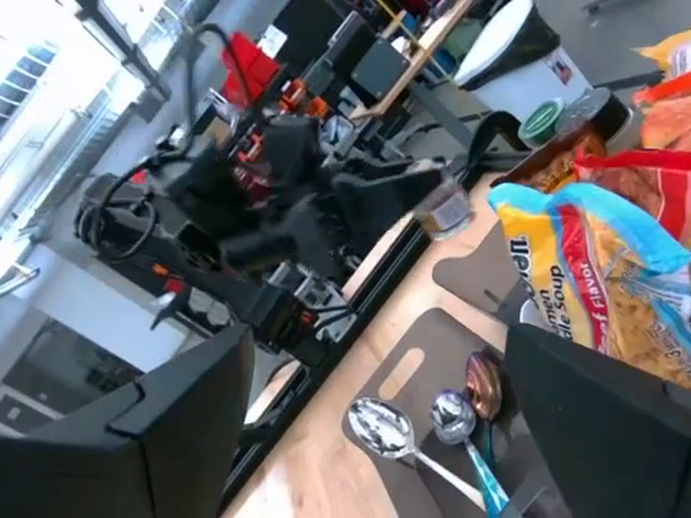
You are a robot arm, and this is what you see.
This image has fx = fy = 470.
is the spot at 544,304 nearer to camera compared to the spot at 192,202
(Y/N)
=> Y
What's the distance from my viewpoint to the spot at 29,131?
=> 3.91 metres
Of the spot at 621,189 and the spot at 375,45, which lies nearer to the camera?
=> The spot at 621,189
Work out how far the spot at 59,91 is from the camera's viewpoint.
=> 3.89 metres
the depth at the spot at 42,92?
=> 3.75 metres
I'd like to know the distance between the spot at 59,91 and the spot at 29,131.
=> 0.44 metres
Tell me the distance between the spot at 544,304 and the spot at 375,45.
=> 2.14 metres
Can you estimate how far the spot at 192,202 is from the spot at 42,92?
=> 4.34 metres
